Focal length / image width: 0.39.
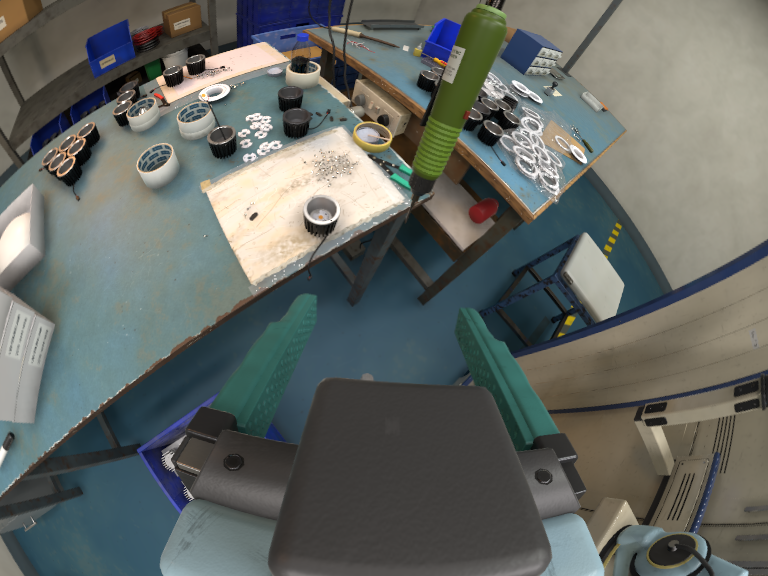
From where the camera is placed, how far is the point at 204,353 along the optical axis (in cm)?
102.4

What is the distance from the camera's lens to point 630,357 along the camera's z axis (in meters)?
0.587

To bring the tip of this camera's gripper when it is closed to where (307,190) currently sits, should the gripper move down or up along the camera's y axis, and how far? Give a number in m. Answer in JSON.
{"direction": "up", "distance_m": 0.195}

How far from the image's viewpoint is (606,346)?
0.645 meters

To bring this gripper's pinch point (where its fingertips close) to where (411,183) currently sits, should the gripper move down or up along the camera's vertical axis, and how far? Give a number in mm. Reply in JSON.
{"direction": "up", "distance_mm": 141}

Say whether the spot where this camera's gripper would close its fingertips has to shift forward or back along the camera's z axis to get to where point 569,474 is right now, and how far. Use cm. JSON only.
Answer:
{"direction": "back", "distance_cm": 10.9}

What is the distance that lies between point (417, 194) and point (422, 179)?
2.4cm

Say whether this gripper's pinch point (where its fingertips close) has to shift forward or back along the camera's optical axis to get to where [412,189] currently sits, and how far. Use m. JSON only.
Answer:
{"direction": "forward", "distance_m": 0.178}

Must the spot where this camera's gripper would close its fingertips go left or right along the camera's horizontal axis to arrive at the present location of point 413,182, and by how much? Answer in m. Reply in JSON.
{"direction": "right", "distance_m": 0.033}

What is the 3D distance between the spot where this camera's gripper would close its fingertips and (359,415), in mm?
128

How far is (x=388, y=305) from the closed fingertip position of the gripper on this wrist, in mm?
1137

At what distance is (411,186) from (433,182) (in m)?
0.027

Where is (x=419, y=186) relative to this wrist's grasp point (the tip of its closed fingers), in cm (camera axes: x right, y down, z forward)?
(4.0, -13.6, 16.7)

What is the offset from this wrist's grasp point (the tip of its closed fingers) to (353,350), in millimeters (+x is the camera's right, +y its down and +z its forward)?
(-127, 241, 1024)

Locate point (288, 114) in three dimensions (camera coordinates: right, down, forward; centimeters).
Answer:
(-20.3, -36.8, 53.1)

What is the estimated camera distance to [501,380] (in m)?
0.102

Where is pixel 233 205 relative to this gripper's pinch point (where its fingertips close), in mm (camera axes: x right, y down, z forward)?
(-269, -162, 298)

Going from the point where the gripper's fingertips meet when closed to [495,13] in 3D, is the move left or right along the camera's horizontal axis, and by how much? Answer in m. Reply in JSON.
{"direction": "right", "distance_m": 0.102}

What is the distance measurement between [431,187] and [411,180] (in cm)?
2.6

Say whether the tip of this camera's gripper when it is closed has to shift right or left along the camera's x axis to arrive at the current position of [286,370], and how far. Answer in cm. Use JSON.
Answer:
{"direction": "left", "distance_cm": 4.1}
